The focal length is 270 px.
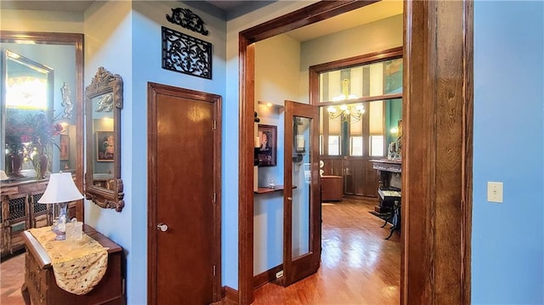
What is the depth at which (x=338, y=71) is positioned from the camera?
3.88 m

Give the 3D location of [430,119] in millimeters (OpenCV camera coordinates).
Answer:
(1075, -225, 1844)

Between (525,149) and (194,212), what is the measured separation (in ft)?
8.28

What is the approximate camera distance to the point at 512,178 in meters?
1.67

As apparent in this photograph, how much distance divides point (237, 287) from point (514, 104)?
2.68 m

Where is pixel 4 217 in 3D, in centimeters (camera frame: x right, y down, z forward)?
(-344, 83, 349)

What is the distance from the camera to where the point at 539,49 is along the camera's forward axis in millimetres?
1606

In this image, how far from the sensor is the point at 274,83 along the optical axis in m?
3.37

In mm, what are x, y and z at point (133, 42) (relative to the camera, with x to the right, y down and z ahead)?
(-1096, -870, 2156)

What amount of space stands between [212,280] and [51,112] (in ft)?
10.7

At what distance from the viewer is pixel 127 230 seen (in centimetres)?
219

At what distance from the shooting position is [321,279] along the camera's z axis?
3.37 meters

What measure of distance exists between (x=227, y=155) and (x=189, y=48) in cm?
108

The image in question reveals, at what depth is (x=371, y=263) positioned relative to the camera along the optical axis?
3848mm

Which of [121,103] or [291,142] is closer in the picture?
[121,103]

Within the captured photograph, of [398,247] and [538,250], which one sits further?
[398,247]

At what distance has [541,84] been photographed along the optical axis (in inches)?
63.0

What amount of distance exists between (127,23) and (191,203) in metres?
1.62

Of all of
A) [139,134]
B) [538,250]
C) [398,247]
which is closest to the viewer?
[538,250]

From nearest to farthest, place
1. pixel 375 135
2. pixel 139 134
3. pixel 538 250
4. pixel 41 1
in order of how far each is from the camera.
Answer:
1. pixel 538 250
2. pixel 139 134
3. pixel 41 1
4. pixel 375 135

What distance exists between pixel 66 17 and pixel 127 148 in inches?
69.9

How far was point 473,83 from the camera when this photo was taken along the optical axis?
1776 mm

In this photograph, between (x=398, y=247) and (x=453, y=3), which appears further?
(x=398, y=247)
